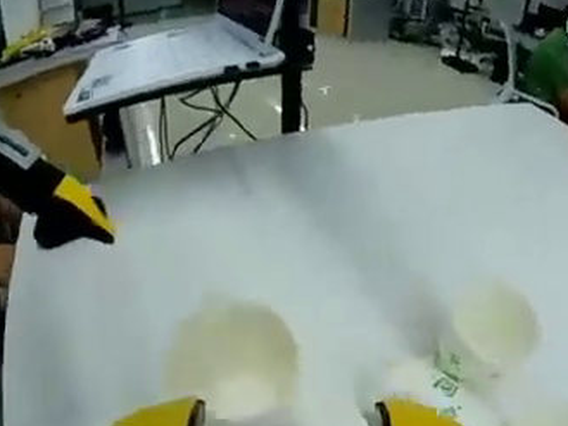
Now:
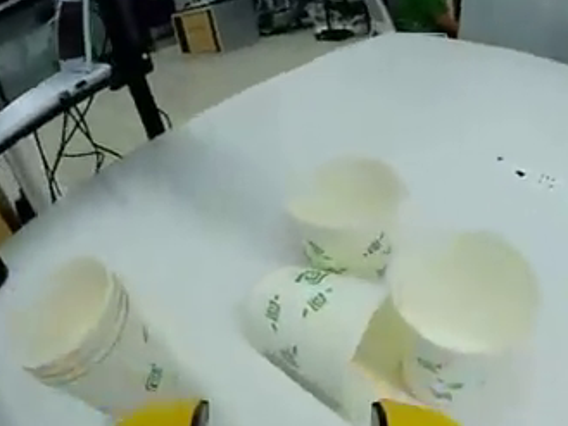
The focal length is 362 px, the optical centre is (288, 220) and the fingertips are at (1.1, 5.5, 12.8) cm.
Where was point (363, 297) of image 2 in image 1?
[483, 423]
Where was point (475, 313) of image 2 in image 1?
out of view
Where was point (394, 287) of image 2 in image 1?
[506, 422]
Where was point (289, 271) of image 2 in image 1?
[425, 369]
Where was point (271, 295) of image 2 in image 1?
[409, 389]
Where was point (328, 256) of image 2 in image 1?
[460, 368]
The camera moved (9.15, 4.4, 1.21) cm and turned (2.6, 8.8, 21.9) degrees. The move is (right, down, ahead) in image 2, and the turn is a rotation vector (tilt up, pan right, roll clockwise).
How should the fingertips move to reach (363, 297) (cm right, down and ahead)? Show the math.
Match in image 1: (483, 423)
Lens distortion: too large to triangulate
Estimated depth ≈ 17.1 cm
Right of the camera ≈ 3.7 cm
Down from the camera ≈ 3.8 cm
Offset = (right, down, depth) − fingertips = (3.7, 3.8, 17.1) − (1.1, 5.5, 12.8) = (2.6, -1.7, 4.3) cm
Between the fingers? no
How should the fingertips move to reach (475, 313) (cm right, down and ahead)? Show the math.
Match in image 1: out of view, so can't triangulate
Estimated depth ≈ 13.4 cm
Right of the camera ≈ 7.9 cm
Down from the camera ≈ 3.9 cm
Offset = (right, down, depth) − fingertips = (7.9, 3.9, 13.4) − (1.1, 5.5, 12.8) = (6.8, -1.6, 0.6) cm
Between the fingers? no
